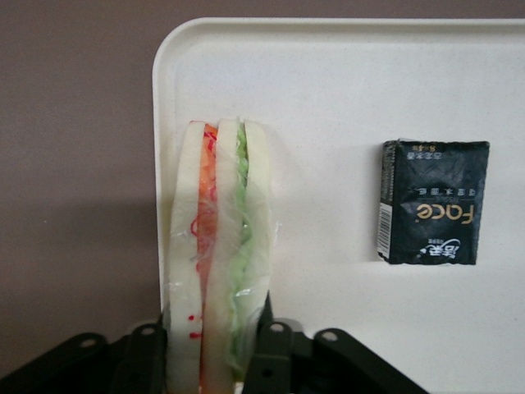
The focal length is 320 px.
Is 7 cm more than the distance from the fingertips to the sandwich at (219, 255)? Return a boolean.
True
